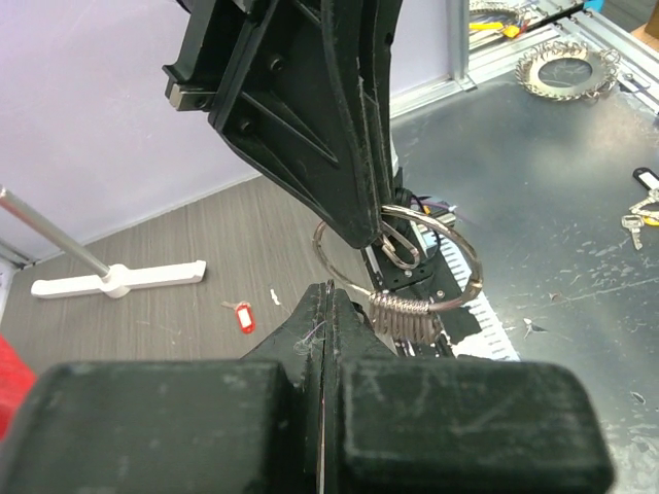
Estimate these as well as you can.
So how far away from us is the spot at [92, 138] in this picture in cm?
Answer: 71.9 centimetres.
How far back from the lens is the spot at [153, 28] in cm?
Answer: 60.7 centimetres.
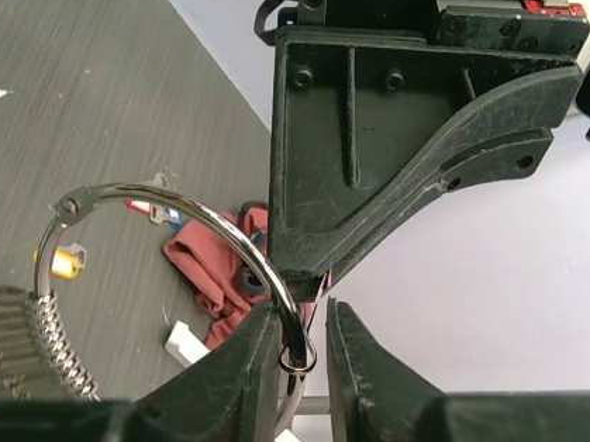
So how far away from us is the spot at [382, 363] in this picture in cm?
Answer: 9.6 centimetres.
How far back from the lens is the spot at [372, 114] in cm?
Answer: 17.6 centimetres.
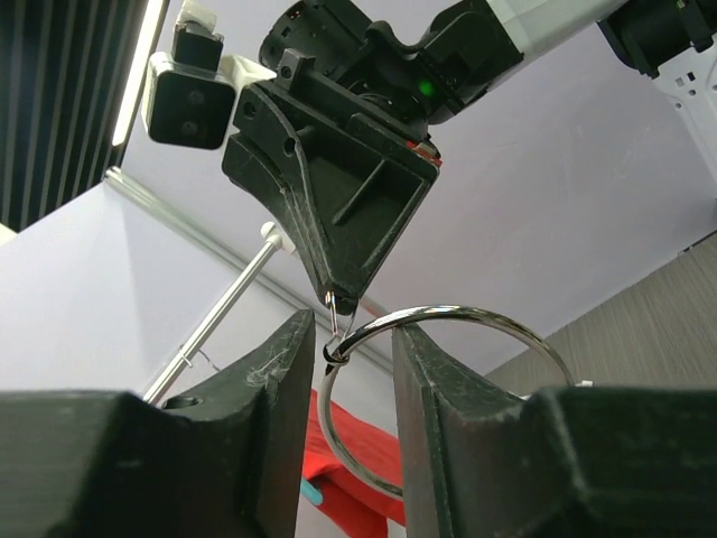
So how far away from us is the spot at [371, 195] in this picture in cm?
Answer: 19.9 centimetres.
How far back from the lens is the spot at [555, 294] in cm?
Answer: 87.3 centimetres.
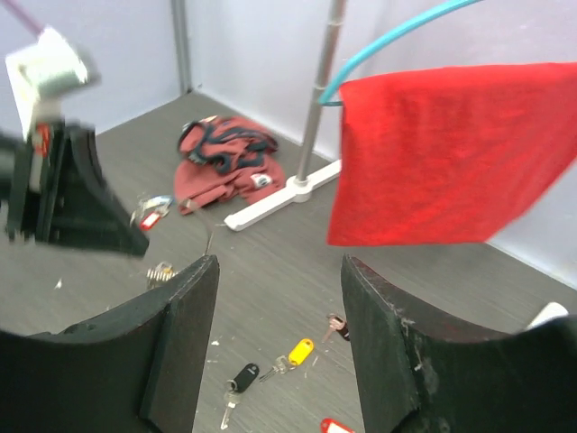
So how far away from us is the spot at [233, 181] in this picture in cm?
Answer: 73.9 centimetres.
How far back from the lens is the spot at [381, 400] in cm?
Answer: 9.0 centimetres.
